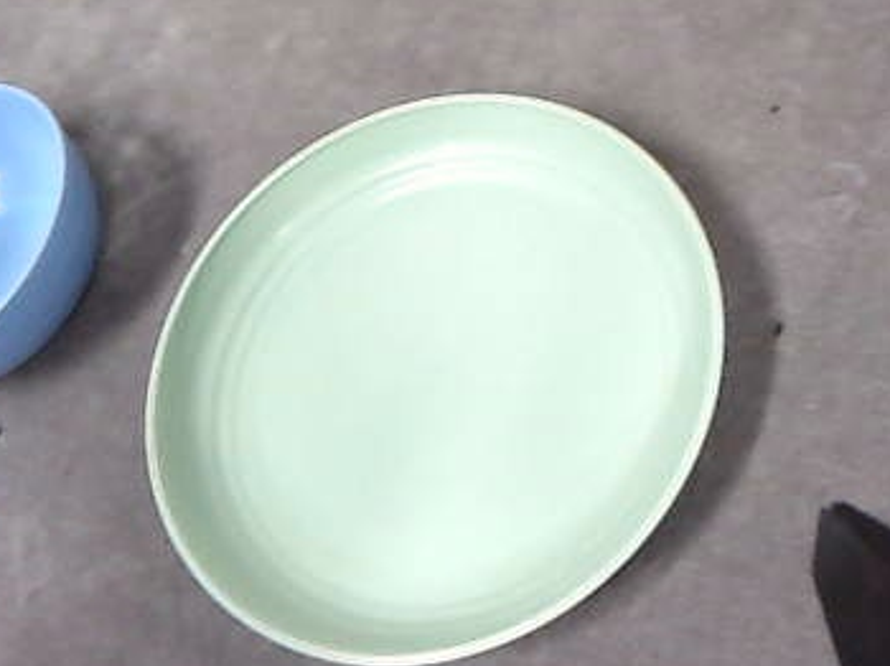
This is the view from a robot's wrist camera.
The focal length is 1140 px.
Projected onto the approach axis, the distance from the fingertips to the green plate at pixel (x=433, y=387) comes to twenty-four centimetres.
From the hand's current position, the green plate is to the right.
